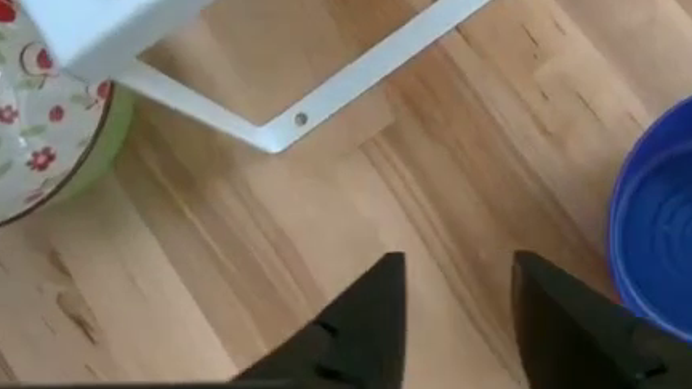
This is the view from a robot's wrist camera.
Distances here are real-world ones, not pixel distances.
What's the length of the vector from the point at (239,200) to the point at (308,247)? No need to be exact. 41 millimeters
Tell me the distance from the viewpoint to the point at (687,221). No need to be exact. 210 millimeters
Looking at this photo, would you say the point at (649,248) is nearer to the camera than the point at (201,317)? Reply YES or NO. YES
In this picture, how far from the camera is the point at (308,247)? No need to be exact. 247 millimeters
depth of the point at (569,296)
No need to be exact. 77 millimeters
Looking at this photo, what's the depth of the point at (494,36)? No need to be exact. 237 millimeters
I'd like the distance from the camera to the point at (239,200). No need to be exact. 257 millimeters
